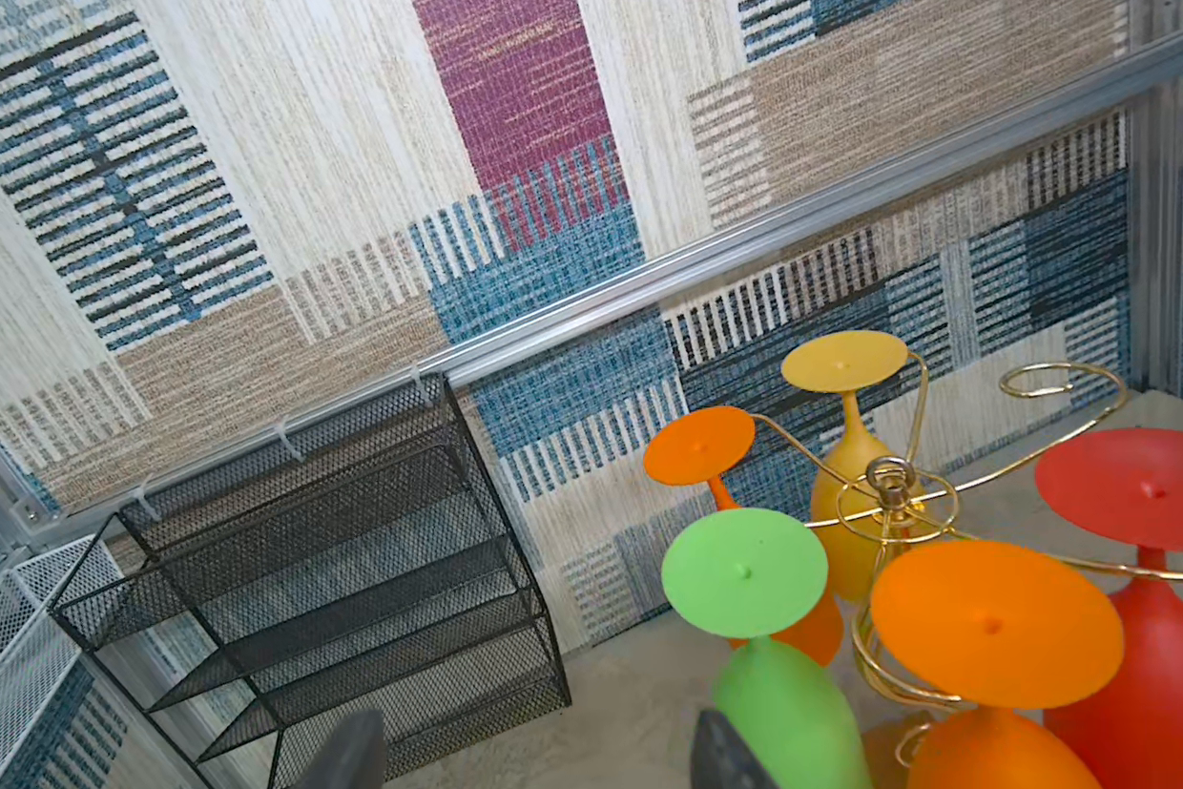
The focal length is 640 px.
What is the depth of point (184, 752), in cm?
62.5
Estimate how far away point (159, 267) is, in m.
0.557
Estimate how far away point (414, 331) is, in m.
0.623
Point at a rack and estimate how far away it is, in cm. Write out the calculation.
Pixel: (328, 585)
Edges: (126, 694), (512, 531)
Apparent size = sqrt((512 - 126)^2 + (694 - 531)^2) = 419 px
Real size: about 41.0 cm
Depth = focal length * real size / apparent size = 640 * 41.0 / 419 = 62.6 cm
